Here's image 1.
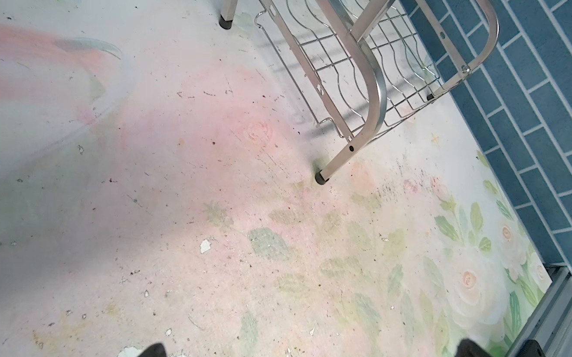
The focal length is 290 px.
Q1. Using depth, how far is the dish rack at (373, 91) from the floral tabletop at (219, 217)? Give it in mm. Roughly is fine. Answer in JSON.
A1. {"value_mm": 186}

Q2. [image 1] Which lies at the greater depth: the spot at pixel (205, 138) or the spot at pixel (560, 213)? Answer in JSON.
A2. {"value": "spot at pixel (560, 213)"}

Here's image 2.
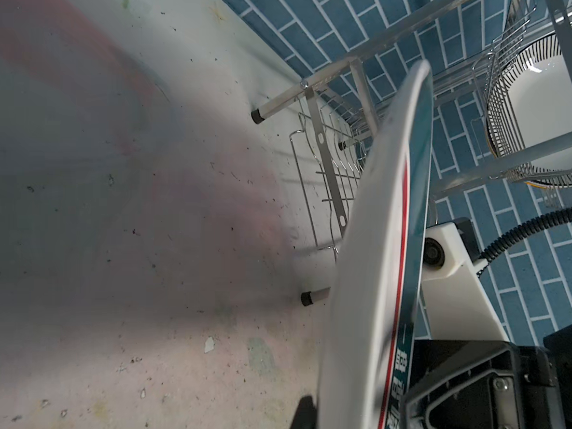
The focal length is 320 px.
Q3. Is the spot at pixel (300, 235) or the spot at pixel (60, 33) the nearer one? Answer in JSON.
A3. {"value": "spot at pixel (60, 33)"}

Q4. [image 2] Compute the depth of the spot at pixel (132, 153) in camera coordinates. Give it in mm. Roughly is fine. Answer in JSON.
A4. {"value_mm": 260}

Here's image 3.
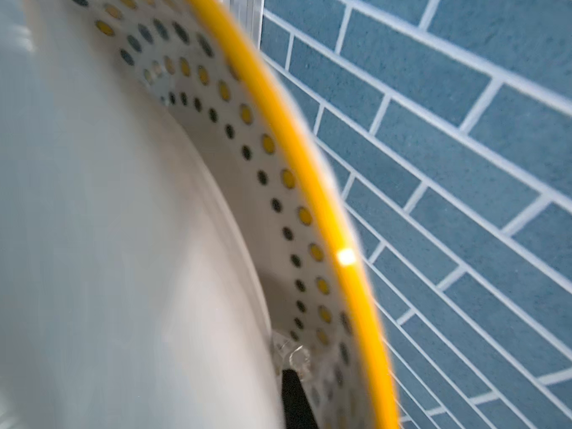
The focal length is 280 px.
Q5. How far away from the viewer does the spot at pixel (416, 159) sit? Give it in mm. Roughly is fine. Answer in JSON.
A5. {"value_mm": 258}

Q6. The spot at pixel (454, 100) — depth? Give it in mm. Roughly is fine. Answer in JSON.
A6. {"value_mm": 220}

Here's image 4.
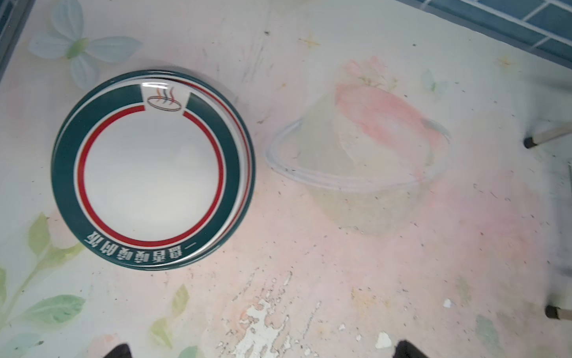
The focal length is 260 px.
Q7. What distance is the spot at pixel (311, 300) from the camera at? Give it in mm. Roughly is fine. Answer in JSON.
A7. {"value_mm": 301}

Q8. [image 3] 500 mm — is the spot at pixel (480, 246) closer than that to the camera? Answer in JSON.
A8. {"value": true}

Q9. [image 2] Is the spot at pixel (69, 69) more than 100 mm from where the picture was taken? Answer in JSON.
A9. {"value": true}

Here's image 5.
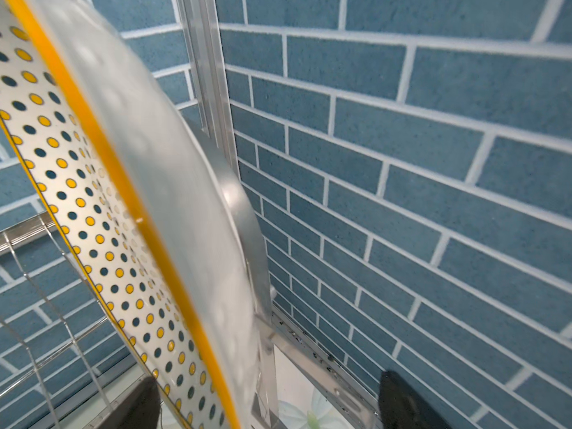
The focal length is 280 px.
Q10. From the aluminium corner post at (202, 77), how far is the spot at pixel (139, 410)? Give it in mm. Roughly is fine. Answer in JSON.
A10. {"value_mm": 380}

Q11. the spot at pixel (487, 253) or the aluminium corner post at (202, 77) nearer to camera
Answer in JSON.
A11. {"value": "spot at pixel (487, 253)"}

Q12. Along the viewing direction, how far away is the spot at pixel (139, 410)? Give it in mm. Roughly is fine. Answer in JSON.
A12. {"value_mm": 74}

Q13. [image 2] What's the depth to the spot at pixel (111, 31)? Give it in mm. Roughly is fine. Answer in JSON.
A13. {"value_mm": 277}

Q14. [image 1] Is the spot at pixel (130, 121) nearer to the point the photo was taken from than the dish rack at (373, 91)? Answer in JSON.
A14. {"value": false}

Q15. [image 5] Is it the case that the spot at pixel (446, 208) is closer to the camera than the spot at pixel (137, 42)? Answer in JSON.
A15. {"value": true}

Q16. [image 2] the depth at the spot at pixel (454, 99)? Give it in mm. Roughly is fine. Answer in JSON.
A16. {"value_mm": 707}

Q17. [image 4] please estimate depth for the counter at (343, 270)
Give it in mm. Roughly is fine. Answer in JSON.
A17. {"value_mm": 319}

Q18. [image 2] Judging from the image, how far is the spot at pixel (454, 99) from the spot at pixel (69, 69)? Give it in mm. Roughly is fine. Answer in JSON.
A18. {"value_mm": 728}

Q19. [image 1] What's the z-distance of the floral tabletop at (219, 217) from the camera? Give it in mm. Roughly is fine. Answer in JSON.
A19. {"value_mm": 301}

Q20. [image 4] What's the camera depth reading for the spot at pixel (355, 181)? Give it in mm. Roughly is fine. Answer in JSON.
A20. {"value_mm": 350}

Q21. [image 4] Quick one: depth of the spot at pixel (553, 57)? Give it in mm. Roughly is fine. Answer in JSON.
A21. {"value_mm": 506}

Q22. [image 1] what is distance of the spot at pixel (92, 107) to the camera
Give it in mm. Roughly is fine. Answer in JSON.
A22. {"value_mm": 291}

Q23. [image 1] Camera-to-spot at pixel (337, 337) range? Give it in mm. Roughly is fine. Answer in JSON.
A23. {"value_mm": 306}

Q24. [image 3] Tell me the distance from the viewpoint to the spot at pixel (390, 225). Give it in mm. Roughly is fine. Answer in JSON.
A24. {"value_mm": 308}

